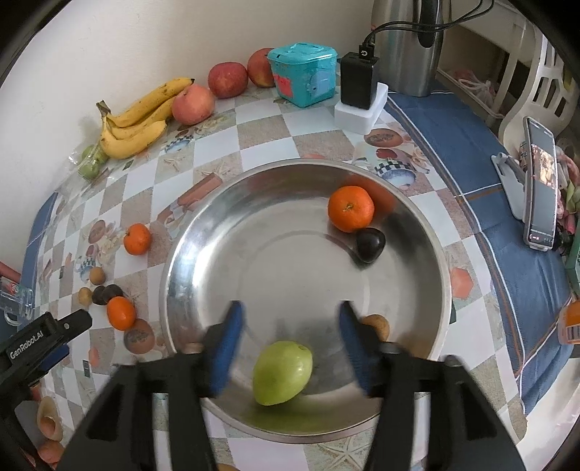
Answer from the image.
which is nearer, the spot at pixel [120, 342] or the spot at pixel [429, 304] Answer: The spot at pixel [429, 304].
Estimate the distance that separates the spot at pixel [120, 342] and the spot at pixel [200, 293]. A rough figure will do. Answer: Approximately 134 millimetres.
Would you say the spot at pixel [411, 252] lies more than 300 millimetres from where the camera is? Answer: No.
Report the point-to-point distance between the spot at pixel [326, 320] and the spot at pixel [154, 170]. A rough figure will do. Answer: Approximately 307 millimetres.
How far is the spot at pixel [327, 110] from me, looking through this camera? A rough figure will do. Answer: Approximately 271 millimetres.
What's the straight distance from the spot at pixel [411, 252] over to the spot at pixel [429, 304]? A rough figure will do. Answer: Approximately 47 millimetres.
